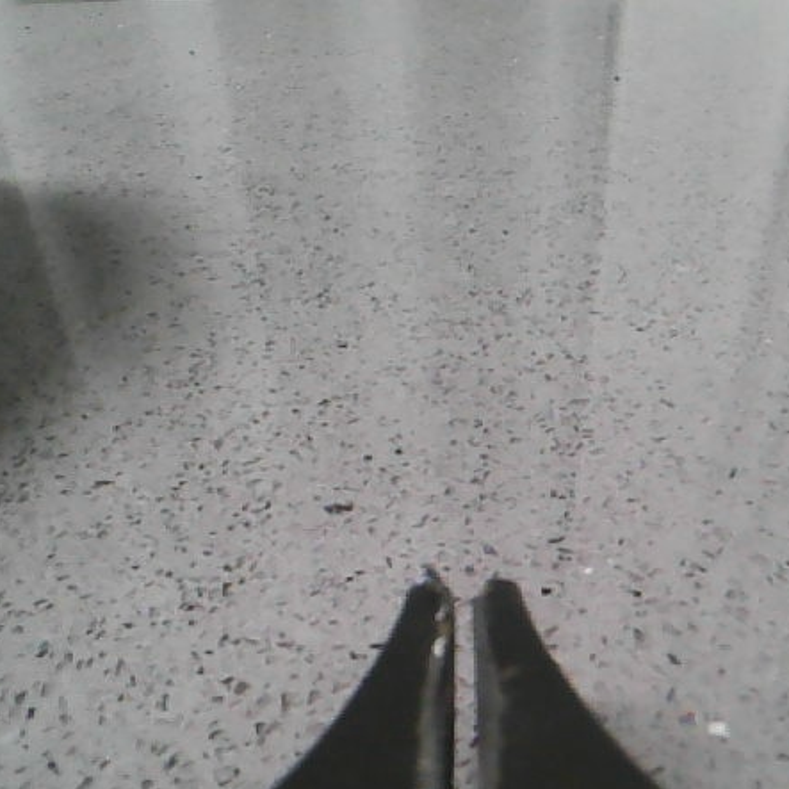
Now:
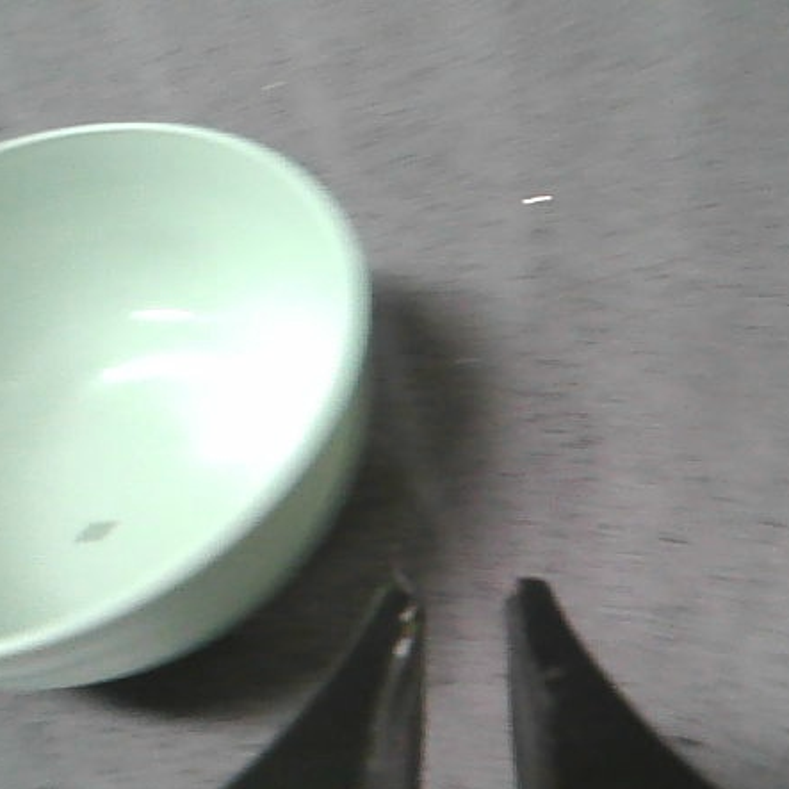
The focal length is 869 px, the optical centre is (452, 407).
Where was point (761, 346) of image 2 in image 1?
[428, 206]
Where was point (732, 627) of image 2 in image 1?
[396, 397]
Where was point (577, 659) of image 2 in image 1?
on the gripper
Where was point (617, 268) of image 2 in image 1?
[282, 168]
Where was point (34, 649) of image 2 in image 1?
out of view
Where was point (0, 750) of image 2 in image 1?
out of view
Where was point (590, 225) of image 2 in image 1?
[256, 144]
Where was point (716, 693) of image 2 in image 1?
[375, 451]
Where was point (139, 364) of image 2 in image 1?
out of view
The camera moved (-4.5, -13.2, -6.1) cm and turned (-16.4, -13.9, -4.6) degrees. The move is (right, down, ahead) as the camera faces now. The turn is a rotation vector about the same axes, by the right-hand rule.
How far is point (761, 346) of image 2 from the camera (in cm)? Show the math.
Match in image 1: (428, 206)
Lens distortion: small
Corrected for the turn = (428, 206) rotated by (16.4, 13.9, 4.6) degrees = (683, -86)
Disparity in y = -86 - 346 = -432 px
Pixels from centre = -86 - 407 = -493 px
Depth = (focal length * move down - pixels from centre * move ahead) / disparity = (869 * (-13.2) - (-493) * (-6.1)) / (-432) = (-11470.8 - 3007.3) / (-432) = -14478.1 / (-432) = 33.5 cm
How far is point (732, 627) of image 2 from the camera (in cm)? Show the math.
Match in image 1: (396, 397)
Lens distortion: small
Corrected for the turn = (396, 397) rotated by (16.4, 13.9, 4.6) degrees = (624, 141)
Disparity in y = 141 - 627 = -486 px
Pixels from centre = 141 - 407 = -266 px
Depth = (focal length * move down - pixels from centre * move ahead) / disparity = (869 * (-13.2) - (-266) * (-6.1)) / (-486) = (-11470.8 - 1622.6) / (-486) = -13093.4 / (-486) = 26.9 cm
